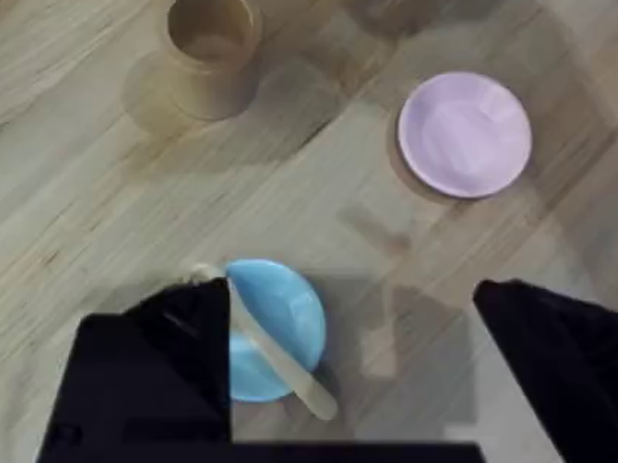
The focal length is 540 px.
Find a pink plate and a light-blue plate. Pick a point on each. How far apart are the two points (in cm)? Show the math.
Pink plate: pixel (465, 136), depth ~ 33.2 cm
Light-blue plate: pixel (280, 297), depth ~ 30.9 cm
Gap in the image plane ~ 15.0 cm
Depth gap = 33.2 - 30.9 = 2.3 cm
Distance = sqrt(gap in the image plane**2 + depth gap**2) = sqrt(15.0**2 + 2.3**2) = 15.2 cm
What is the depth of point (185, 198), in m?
0.327
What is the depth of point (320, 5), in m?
0.354
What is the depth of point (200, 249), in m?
0.321
